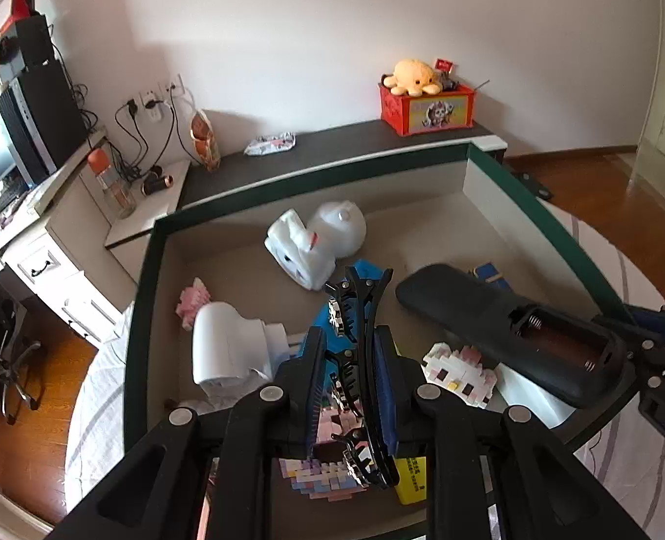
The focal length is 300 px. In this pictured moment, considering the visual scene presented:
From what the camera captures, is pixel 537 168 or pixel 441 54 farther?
pixel 537 168

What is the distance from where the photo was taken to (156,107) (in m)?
0.84

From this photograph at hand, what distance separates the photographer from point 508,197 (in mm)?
201

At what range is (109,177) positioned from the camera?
739 mm

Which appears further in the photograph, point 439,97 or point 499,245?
point 439,97

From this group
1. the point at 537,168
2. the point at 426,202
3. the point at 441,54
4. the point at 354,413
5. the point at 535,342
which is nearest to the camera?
the point at 535,342

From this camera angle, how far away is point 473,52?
94.5cm

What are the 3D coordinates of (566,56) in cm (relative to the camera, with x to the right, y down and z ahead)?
(127.7, -116.7, 94.2)

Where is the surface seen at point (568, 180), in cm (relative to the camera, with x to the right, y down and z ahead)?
(143.8, -53.3, 136.1)

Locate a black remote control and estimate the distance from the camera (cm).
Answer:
(508, 327), 12.4 cm

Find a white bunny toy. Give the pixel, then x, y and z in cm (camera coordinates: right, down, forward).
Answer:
[299,249], at (-2.1, -1.3, 18.9)

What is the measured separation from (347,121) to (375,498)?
1224 millimetres

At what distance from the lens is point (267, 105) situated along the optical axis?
98.9 cm

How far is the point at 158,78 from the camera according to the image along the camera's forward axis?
78.3cm

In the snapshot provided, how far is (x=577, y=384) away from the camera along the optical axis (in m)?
0.08

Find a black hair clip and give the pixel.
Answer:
[360, 366]

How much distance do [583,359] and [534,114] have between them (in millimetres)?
1753

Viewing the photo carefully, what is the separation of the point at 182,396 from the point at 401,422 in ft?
0.51

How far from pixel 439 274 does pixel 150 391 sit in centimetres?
19.5

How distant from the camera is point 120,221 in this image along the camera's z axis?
2.793 ft
